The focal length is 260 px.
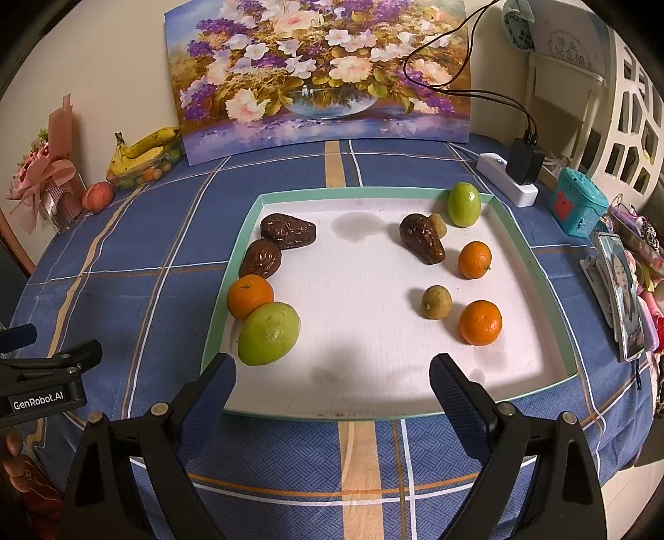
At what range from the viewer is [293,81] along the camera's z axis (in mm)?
345

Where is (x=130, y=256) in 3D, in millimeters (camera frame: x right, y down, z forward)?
(-289, -40, 281)

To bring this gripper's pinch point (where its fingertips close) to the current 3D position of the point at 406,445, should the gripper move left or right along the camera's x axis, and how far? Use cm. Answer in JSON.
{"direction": "right", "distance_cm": 5.0}

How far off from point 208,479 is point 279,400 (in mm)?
87

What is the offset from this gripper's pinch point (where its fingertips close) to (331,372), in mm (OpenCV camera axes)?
(0, 28, 50)

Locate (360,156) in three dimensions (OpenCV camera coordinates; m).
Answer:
(0.046, -0.203, 0.367)

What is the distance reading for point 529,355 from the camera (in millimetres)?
166

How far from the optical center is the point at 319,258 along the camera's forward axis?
0.245m

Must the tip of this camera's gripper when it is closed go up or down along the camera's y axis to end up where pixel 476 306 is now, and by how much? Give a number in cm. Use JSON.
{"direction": "up", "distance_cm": 2.0}

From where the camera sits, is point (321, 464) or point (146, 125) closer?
point (321, 464)

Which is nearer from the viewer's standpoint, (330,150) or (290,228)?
(290,228)

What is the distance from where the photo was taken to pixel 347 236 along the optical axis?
0.859 feet

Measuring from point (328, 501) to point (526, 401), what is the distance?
16.8 cm

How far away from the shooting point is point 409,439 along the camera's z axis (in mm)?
144

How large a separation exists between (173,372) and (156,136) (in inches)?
19.72

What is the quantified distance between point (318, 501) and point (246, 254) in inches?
8.25

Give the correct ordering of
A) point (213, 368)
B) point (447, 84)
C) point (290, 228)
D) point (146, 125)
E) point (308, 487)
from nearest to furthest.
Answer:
point (213, 368) → point (308, 487) → point (290, 228) → point (447, 84) → point (146, 125)

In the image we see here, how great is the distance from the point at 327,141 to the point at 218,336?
1.322 feet

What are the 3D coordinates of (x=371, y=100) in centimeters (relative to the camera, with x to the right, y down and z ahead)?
(7.4, -33.5, 37.2)

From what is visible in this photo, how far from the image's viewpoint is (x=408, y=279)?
223mm

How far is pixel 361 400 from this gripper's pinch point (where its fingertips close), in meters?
0.061

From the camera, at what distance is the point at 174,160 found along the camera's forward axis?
447 millimetres

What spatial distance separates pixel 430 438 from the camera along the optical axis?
143mm

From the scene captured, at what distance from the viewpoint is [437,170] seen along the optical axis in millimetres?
340

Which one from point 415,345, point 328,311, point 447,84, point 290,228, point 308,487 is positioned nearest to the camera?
point 308,487

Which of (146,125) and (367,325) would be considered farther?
(146,125)

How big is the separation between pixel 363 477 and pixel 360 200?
0.876 feet
